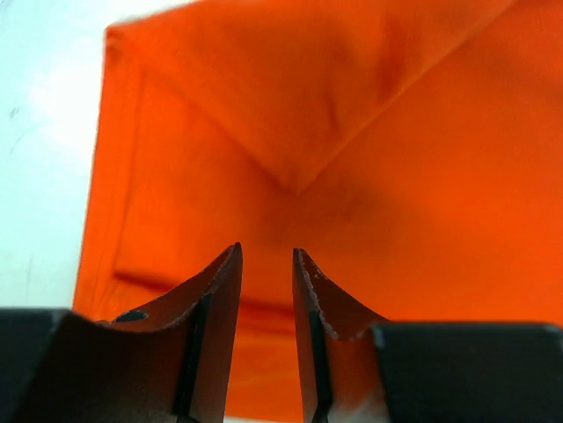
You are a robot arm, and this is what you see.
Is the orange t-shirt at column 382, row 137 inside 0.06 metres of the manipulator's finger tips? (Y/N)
N.
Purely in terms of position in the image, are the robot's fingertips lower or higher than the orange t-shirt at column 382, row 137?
Lower.
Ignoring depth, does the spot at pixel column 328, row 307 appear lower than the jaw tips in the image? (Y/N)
Y.
